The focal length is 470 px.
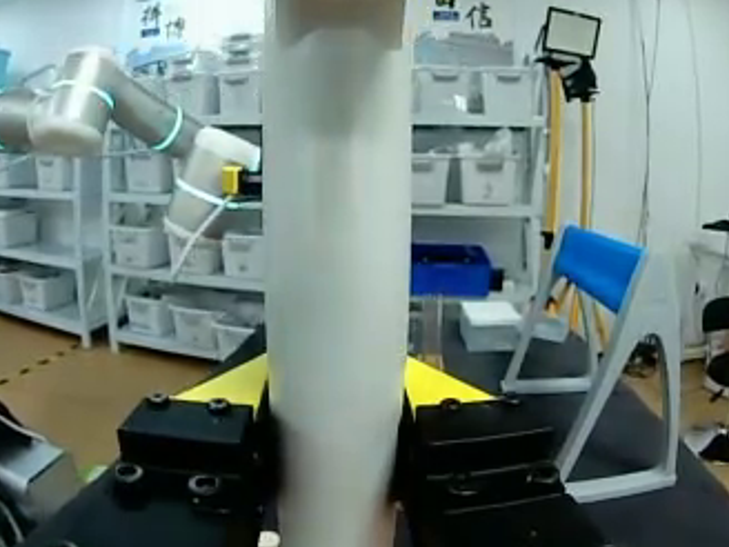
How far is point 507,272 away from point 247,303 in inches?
59.69

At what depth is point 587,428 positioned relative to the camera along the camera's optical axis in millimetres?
408

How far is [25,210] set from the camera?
2845 millimetres

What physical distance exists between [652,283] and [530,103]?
6.166ft

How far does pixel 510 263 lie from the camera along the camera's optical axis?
8.816 feet

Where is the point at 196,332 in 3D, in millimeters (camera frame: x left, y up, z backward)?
(901, -343, -2434)

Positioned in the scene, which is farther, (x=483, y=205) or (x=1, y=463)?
(x=483, y=205)

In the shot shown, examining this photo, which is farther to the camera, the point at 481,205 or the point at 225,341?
the point at 225,341

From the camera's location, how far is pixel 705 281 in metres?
2.53

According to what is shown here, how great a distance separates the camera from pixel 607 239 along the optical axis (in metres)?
0.49

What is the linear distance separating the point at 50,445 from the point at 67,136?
2.966 ft

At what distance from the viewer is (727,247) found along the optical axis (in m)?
1.89

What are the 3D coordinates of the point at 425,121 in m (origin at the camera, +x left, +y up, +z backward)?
(-0.289, 0.697, -2.079)

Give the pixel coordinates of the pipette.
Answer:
(336,270)

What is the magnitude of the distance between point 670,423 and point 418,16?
8.716 ft

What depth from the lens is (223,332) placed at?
226.8 centimetres

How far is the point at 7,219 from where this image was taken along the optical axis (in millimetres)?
2554
